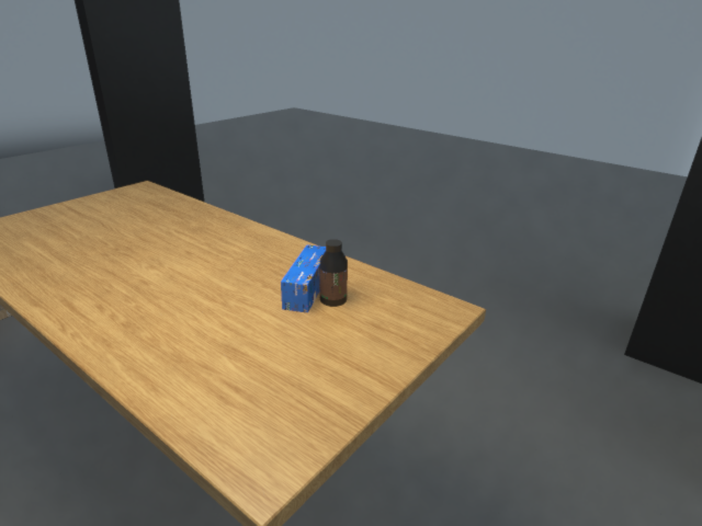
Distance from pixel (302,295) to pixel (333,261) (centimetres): 8.4
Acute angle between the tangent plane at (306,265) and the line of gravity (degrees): 90
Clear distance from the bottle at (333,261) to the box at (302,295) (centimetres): 0.7
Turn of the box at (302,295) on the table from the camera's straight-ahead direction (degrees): 12
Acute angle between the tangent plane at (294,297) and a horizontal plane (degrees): 90
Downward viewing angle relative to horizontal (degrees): 28
